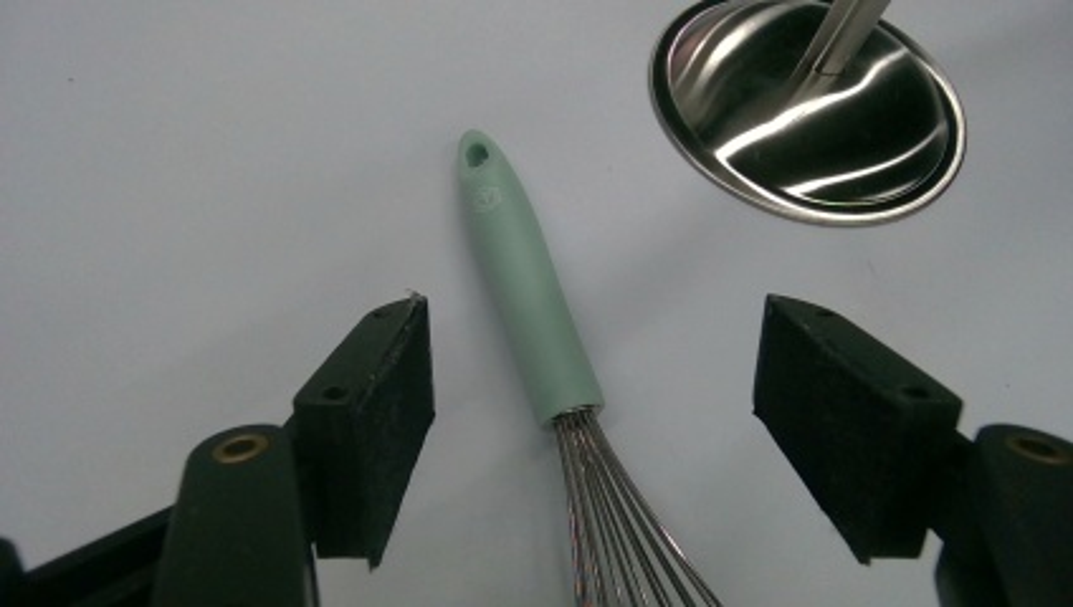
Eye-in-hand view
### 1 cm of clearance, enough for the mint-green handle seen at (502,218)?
no

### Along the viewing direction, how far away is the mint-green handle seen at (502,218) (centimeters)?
19.5 cm

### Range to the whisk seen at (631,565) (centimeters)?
16.1 cm

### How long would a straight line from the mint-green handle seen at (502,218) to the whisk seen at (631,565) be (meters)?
0.120 m

